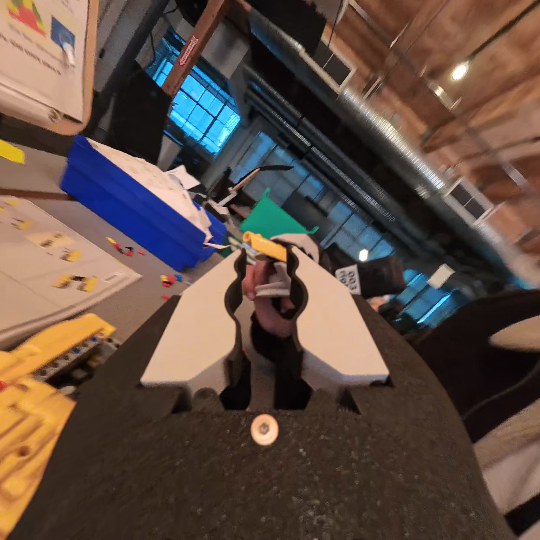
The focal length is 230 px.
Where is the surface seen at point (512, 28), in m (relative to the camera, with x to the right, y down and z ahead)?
(2.156, -2.145, 2.038)

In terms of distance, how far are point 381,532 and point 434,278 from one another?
13.721ft

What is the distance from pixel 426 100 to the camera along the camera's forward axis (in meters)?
3.234

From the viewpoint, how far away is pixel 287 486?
4.2cm

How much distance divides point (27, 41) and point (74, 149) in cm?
18.4

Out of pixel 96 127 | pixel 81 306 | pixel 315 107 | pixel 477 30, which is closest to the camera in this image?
pixel 81 306

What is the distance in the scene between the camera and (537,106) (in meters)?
2.043

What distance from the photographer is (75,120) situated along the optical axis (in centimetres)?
31.3

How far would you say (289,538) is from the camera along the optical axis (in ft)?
0.121

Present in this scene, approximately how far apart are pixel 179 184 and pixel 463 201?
403.6 cm

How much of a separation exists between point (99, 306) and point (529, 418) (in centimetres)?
48.7

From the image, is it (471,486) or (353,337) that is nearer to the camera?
(471,486)

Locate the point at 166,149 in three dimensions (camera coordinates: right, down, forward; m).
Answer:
(-2.126, -2.480, 4.719)

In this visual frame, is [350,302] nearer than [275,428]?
No

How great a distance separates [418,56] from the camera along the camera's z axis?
2805 mm

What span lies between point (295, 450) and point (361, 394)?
2.4 cm

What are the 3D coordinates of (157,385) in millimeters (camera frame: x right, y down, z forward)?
(-31, 31, 62)

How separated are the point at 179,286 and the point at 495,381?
47.9 centimetres

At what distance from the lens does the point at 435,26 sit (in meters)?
2.411

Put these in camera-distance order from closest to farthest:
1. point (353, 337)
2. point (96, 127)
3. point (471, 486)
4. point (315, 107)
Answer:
point (471, 486) → point (353, 337) → point (96, 127) → point (315, 107)

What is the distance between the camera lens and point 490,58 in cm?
233.1

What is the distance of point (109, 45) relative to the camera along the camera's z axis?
3.737 metres

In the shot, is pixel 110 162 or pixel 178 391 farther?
pixel 110 162
